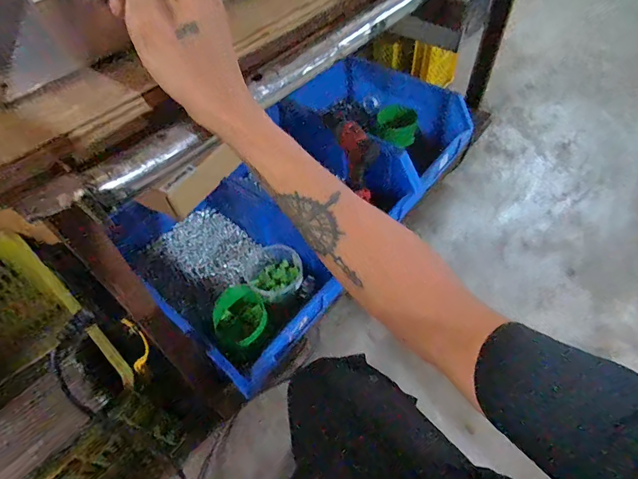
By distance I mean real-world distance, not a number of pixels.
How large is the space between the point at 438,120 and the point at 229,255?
25.80 inches

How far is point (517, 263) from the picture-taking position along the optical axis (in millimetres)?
1049

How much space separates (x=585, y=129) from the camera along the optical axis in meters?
1.355

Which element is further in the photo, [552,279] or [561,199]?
[561,199]

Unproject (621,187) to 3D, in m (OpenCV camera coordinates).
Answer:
(0.983, -0.167, 1.224)

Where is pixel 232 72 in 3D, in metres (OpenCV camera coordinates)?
(-0.059, -0.115, 0.269)

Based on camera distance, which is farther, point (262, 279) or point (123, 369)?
point (262, 279)

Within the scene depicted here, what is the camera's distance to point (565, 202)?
1165 mm

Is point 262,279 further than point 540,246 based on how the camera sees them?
No

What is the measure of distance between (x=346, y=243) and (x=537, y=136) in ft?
4.368

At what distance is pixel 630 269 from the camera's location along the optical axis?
100.5cm

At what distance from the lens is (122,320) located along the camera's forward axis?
78.5 cm

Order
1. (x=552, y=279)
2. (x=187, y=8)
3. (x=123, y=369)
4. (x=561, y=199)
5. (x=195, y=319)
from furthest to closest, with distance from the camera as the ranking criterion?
(x=561, y=199) → (x=552, y=279) → (x=195, y=319) → (x=123, y=369) → (x=187, y=8)

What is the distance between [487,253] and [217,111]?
38.93 inches

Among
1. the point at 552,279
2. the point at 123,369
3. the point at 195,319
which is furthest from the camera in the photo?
the point at 552,279

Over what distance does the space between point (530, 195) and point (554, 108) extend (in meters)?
0.485

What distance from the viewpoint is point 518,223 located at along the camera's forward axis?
111.1 cm

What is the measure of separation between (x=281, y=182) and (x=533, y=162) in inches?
48.43

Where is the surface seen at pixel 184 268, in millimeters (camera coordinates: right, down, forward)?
(-294, 64, 861)

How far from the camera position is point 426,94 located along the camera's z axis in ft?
3.365

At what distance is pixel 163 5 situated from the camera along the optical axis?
237 millimetres

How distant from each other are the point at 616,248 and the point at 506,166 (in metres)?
0.390

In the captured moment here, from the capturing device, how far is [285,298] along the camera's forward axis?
802mm
